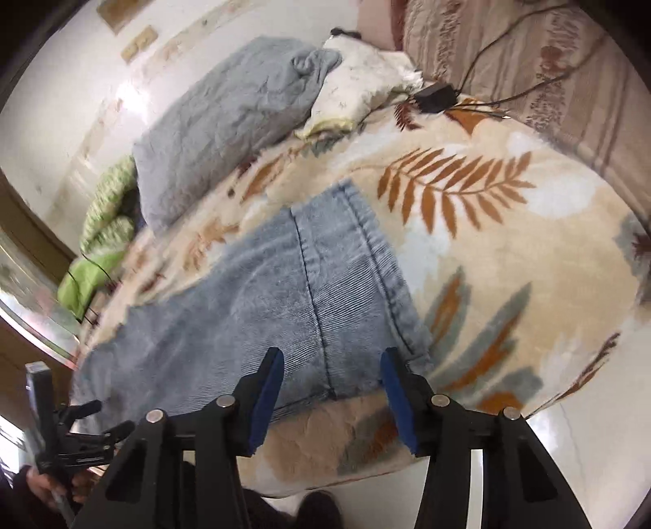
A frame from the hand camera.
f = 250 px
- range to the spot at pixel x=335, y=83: 35.3 centimetres
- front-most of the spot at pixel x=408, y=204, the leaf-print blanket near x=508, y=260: the leaf-print blanket near x=508, y=260
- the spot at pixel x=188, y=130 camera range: 45.8 centimetres
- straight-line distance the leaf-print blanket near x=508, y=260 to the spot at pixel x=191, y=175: 61.0 centimetres
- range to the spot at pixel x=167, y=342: 22.0 centimetres
